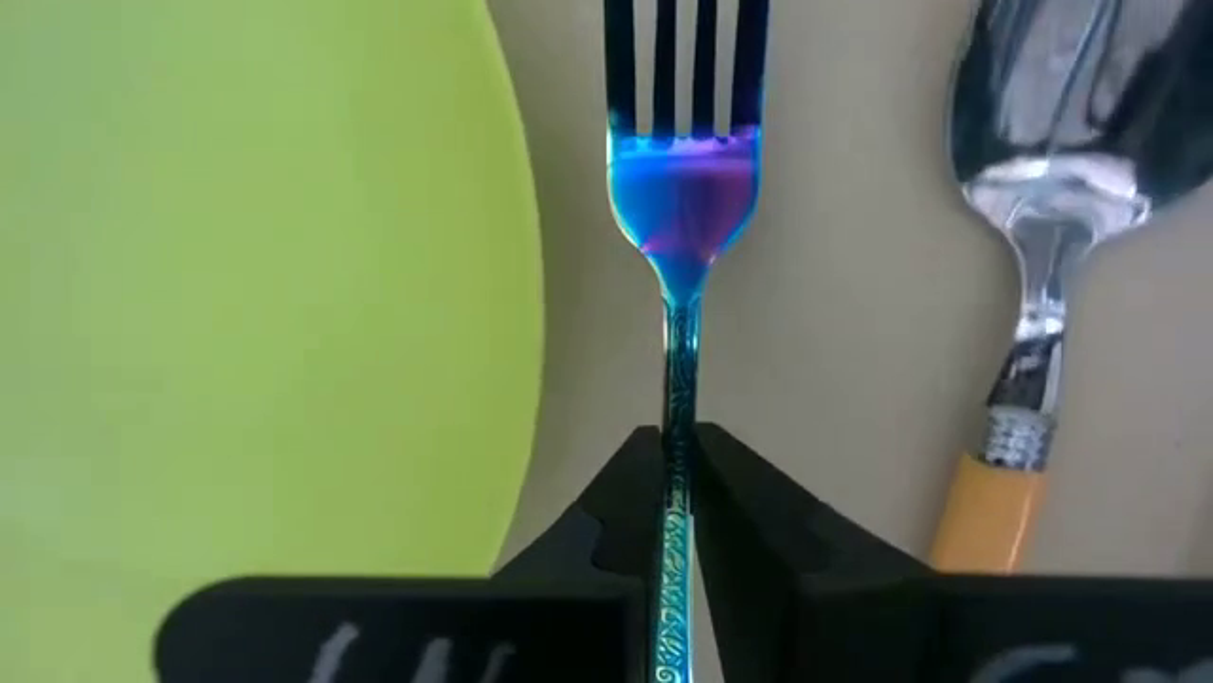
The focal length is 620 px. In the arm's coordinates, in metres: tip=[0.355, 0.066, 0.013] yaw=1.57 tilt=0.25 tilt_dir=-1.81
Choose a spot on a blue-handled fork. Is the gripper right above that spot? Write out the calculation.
Blue-handled fork: at (685, 181)
Going straight down, the gripper lands at: (682, 413)
Gap right in the image ≈ 0.000 m
Gap up in the image ≈ 0.046 m
Image right, in the arm's axes = (cos(yaw), sin(yaw)) = (cos(1.57), sin(1.57)) = (0.001, 1.000)
Image up, in the arm's axes = (-sin(yaw), cos(yaw)) = (-1.000, 0.001)
Move = gap right × image right + gap up × image up = 0.000 × (0.001, 1.000) + 0.046 × (-1.000, 0.001) = (-0.046, 0.000) m
Target = tip + move = (0.355, 0.066) + (-0.046, 0.000) = (0.309, 0.066) m
Length of the move = √((-0.046)² + 0.000²) = 0.046 m
Lined up (within 0.02 m)? 0.046 ≥ 0.02, so no
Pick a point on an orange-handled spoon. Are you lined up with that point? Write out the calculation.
Orange-handled spoon: at (1033, 226)
Going straight down, the gripper lands at: (682, 413)
Gap right in the image ≈ 0.057 m
Gap up in the image ≈ 0.038 m
Image right, in the arm's axes = (cos(yaw), sin(yaw)) = (cos(1.57), sin(1.57)) = (0.001, 1.000)
Image up, in the arm's axes = (-sin(yaw), cos(yaw)) = (-1.000, 0.001)
Move = gap right × image right + gap up × image up = 0.057 × (0.001, 1.000) + 0.038 × (-1.000, 0.001) = (-0.038, 0.057) m
Target = tip + move = (0.355, 0.066) + (-0.038, 0.057) = (0.317, 0.123) m
Length of the move = √((-0.038)² + 0.057²) = 0.069 m
Lined up (within 0.02 m)? 0.069 ≥ 0.02, so no
